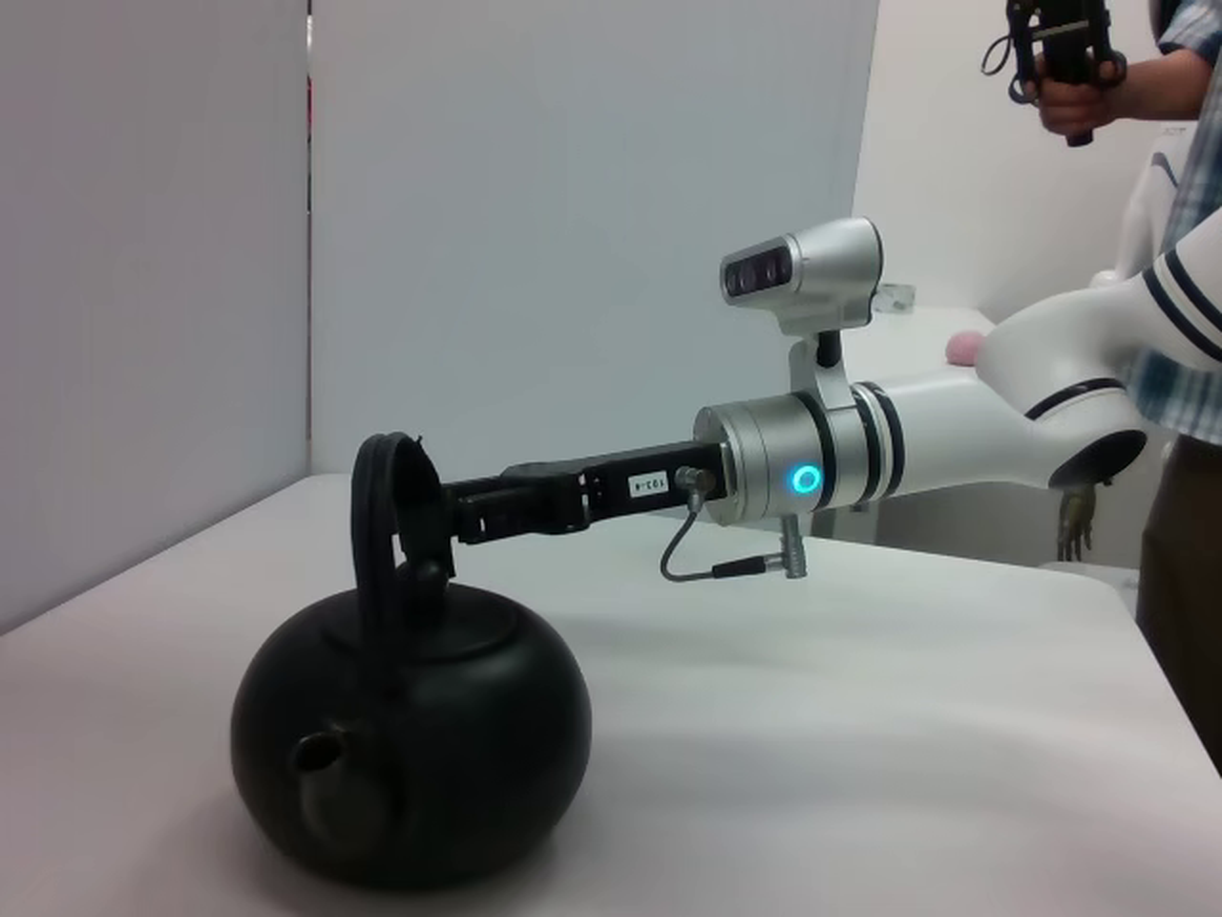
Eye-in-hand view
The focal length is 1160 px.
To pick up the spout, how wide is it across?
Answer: It measures about 28 millimetres.
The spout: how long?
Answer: My estimate is 43 millimetres.
